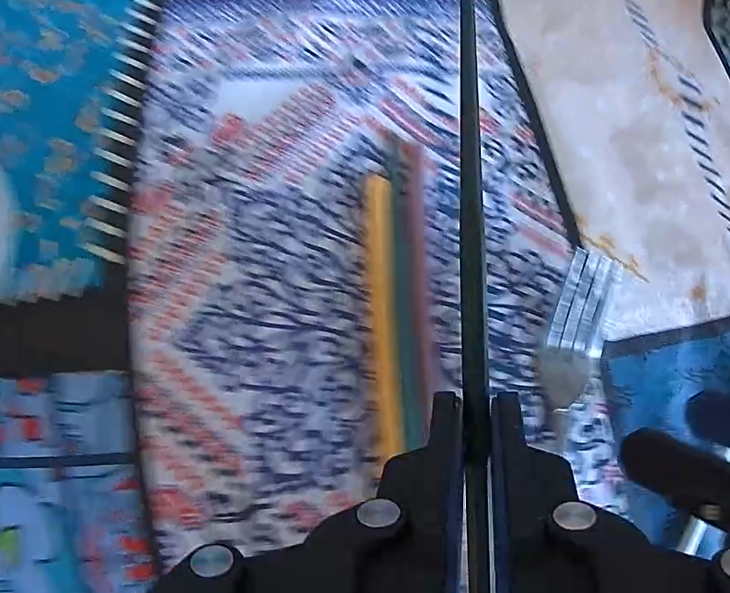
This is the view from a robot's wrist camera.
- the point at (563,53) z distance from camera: 9.4 inches
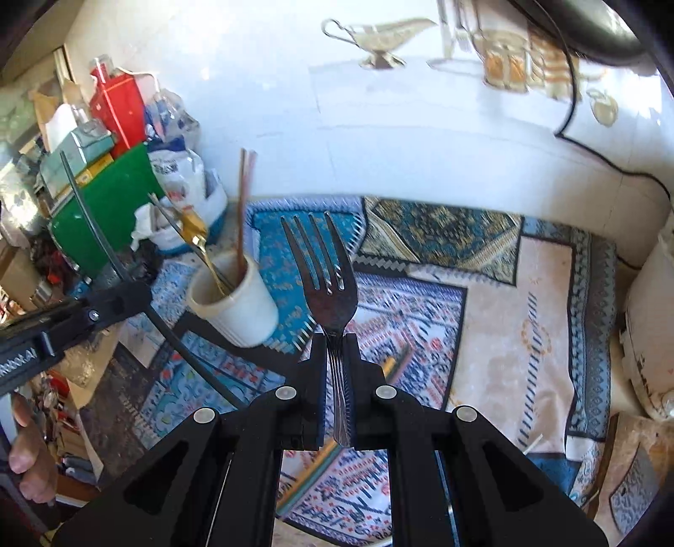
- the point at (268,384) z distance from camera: 10.9 inches
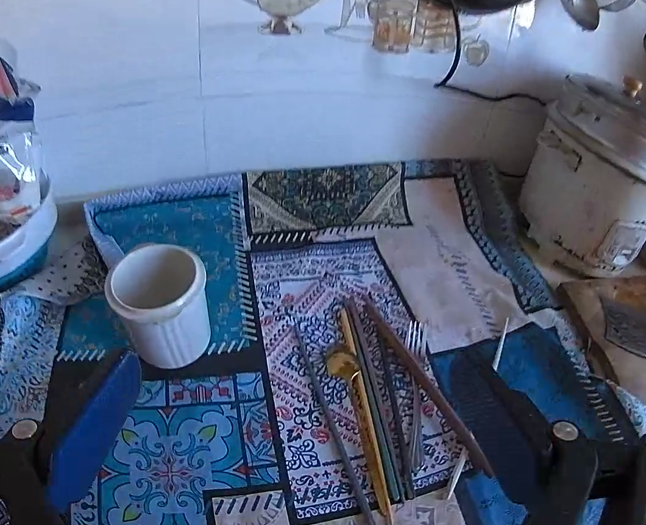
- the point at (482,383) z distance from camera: 3.5 inches
